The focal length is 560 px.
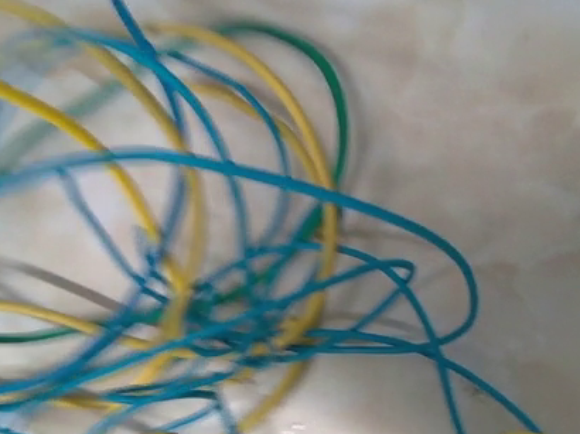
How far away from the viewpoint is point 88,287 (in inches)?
6.99

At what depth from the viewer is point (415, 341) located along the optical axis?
13.7 centimetres

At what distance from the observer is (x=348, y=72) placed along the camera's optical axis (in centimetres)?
15.4

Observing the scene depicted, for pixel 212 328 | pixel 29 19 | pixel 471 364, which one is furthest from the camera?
pixel 29 19

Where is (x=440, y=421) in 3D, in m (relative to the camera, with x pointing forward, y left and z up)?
(0.131, -0.037, -0.050)

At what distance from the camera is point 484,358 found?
13.0 cm

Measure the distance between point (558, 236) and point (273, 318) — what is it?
0.076 m

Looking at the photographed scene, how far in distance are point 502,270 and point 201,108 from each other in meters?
0.097

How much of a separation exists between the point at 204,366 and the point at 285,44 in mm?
95

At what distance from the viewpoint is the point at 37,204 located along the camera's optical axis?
0.624 feet

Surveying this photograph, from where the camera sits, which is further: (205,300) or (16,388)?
(16,388)

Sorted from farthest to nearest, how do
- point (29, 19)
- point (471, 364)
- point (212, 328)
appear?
point (29, 19) → point (212, 328) → point (471, 364)

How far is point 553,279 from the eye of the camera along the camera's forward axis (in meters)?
0.126

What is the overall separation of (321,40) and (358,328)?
0.080 metres

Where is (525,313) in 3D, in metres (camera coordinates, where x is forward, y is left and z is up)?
(0.128, -0.056, -0.023)

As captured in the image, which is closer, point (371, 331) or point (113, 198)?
point (371, 331)

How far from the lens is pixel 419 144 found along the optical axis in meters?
0.143

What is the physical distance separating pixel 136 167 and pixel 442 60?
0.315ft

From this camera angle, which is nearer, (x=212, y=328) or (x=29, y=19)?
(x=212, y=328)

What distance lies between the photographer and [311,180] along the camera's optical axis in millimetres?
153

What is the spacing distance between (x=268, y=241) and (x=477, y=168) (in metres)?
0.059

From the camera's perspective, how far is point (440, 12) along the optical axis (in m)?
0.146

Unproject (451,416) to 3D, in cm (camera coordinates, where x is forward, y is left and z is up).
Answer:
(13.1, -4.0, -4.9)
